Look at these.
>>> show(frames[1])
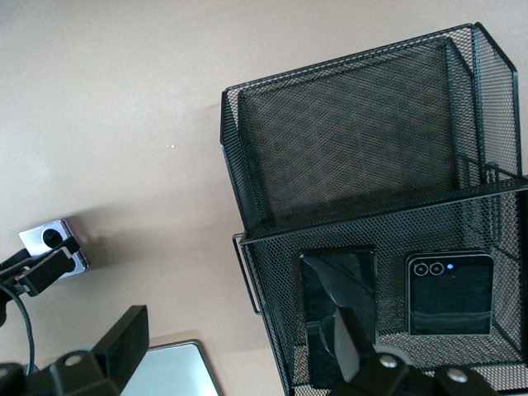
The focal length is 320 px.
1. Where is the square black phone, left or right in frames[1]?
right
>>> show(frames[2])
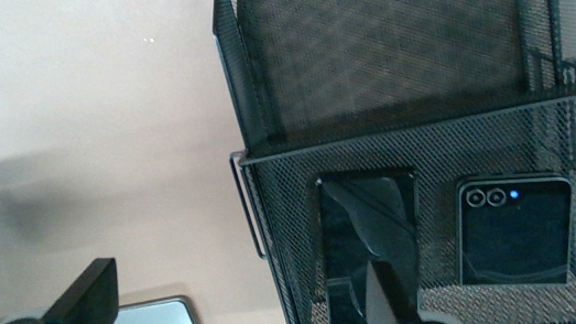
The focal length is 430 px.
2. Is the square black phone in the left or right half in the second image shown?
right
